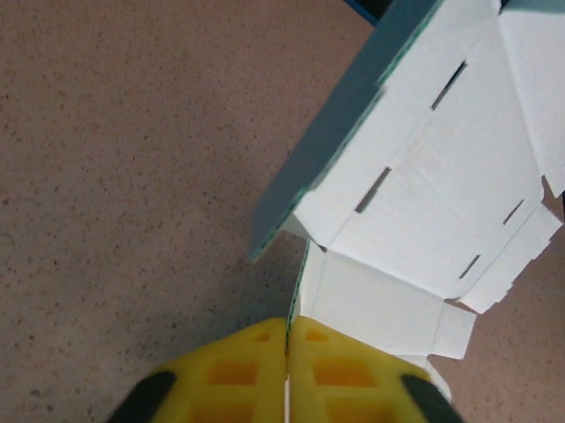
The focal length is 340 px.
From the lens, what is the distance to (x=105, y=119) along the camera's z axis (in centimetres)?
28.4

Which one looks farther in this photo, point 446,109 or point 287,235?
point 287,235

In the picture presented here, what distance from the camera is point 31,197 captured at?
230 millimetres

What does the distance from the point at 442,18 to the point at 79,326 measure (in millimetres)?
240

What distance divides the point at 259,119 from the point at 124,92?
13.0 cm

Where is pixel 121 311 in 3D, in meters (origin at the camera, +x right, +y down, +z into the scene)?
(-0.104, 0.065, 0.221)

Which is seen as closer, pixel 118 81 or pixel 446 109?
pixel 446 109

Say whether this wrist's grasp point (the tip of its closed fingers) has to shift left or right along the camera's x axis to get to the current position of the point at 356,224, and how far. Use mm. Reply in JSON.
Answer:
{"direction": "right", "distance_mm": 28}

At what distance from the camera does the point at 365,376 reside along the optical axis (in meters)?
0.067

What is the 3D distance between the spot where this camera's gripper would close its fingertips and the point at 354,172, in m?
0.059

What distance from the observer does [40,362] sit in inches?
7.54

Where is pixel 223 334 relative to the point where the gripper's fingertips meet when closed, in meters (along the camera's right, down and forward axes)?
(-0.043, 0.053, 0.150)

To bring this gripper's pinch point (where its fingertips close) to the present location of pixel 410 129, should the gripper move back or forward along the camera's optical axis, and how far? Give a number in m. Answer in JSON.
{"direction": "forward", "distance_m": 0.032}

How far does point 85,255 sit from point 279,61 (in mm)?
323

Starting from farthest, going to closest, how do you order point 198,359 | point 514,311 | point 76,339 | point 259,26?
point 259,26
point 514,311
point 76,339
point 198,359

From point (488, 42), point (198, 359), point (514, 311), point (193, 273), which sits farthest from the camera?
point (514, 311)

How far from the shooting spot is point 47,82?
0.276 meters

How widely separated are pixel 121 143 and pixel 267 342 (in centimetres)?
25.5

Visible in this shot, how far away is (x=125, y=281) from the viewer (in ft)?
0.759

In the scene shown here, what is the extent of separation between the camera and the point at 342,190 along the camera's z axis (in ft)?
0.397

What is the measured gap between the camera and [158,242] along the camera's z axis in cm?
25.4

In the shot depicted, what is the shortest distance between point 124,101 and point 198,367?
29.4 cm

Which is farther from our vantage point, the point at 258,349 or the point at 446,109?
the point at 446,109

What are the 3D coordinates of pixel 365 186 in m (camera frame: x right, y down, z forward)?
(0.031, -0.009, 0.127)

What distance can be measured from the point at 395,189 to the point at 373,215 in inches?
0.54

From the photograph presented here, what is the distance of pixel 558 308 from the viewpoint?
0.435m

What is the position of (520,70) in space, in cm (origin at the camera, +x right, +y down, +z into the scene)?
(9.9, -5.9, 14.1)
